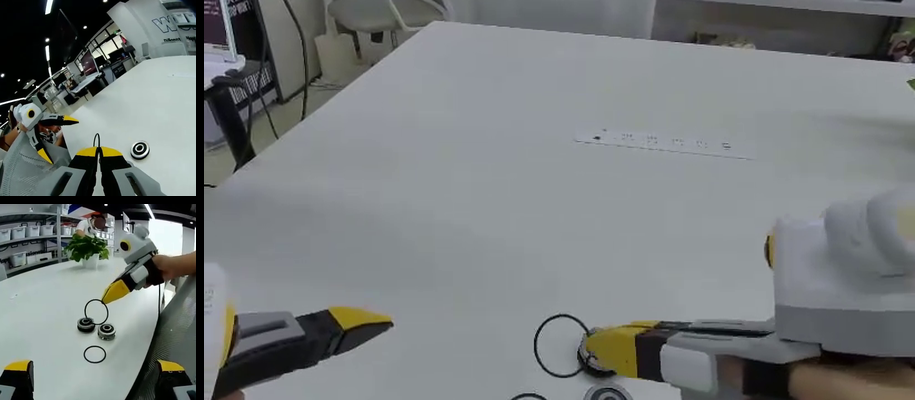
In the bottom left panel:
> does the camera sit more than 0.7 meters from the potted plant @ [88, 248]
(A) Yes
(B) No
A
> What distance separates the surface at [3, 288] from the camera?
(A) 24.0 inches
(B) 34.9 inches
A
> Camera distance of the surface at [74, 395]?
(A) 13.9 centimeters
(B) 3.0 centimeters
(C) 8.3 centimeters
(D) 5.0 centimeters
A
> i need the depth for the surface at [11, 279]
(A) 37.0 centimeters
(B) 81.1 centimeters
B
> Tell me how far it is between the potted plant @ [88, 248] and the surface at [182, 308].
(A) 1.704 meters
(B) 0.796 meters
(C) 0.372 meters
B
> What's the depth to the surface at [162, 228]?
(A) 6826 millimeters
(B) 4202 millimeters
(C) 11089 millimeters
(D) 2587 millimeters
B
